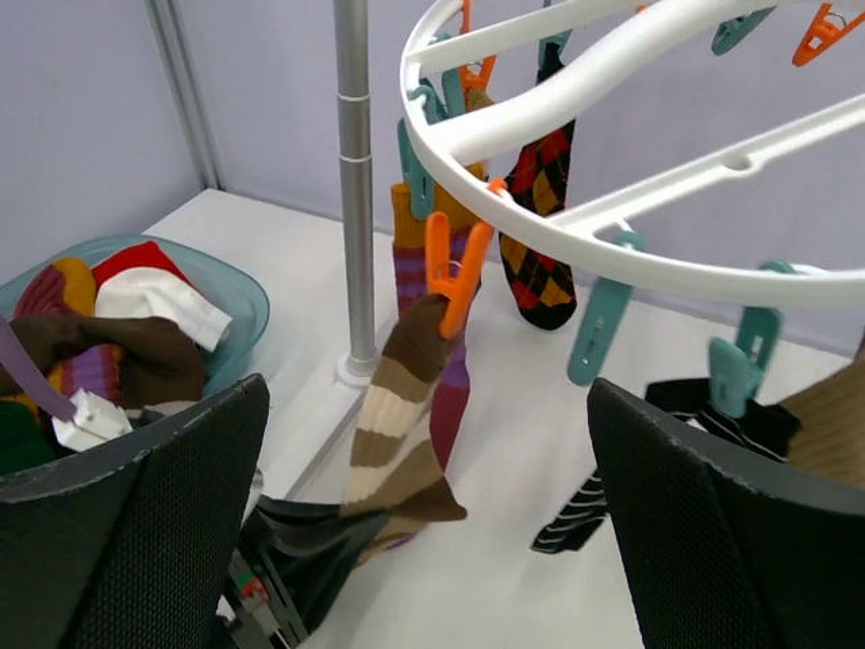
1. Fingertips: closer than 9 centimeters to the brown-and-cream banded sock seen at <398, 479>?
no
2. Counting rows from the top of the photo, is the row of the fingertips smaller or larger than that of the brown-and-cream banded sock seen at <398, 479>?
smaller
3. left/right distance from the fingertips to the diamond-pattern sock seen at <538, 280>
11.0 centimeters right
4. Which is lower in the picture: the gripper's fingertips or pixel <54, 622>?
pixel <54, 622>
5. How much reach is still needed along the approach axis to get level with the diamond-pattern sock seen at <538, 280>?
31.0 centimeters
